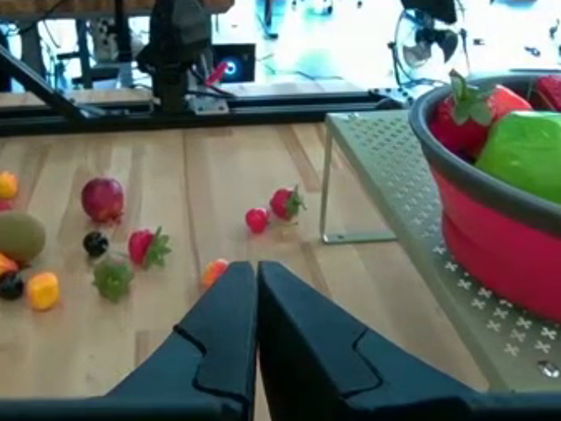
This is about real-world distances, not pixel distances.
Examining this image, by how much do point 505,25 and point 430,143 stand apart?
159.01 inches

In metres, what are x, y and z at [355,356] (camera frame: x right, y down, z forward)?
(0.009, 0.018, 0.068)

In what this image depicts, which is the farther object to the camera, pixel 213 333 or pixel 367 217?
pixel 367 217

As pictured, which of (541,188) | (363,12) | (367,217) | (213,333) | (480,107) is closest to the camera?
(213,333)

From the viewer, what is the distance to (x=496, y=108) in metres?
0.34

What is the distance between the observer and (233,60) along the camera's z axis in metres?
2.29

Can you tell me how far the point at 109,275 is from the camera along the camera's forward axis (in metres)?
0.47

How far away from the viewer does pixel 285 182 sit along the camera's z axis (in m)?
0.67

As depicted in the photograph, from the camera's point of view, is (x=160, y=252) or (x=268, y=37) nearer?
(x=160, y=252)

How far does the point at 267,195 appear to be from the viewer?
643 millimetres

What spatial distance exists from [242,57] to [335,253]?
1.89 metres

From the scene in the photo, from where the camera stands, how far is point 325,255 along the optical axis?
55.2 cm

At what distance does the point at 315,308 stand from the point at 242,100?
784 millimetres

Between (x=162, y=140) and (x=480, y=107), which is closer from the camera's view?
(x=480, y=107)

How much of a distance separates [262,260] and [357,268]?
0.09 metres

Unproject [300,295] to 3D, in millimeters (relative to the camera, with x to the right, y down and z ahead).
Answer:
(3, 14, 88)

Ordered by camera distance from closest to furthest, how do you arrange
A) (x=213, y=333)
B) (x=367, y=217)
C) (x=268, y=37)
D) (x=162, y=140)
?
(x=213, y=333) < (x=367, y=217) < (x=162, y=140) < (x=268, y=37)

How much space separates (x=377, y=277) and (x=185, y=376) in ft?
1.57

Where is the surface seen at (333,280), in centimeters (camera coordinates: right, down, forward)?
(4.8, 6.5, 51.9)

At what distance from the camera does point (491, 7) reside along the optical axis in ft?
12.95

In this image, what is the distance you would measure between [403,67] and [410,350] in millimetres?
3064

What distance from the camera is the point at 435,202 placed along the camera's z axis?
384 millimetres

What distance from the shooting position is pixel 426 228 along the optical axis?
1.165 feet
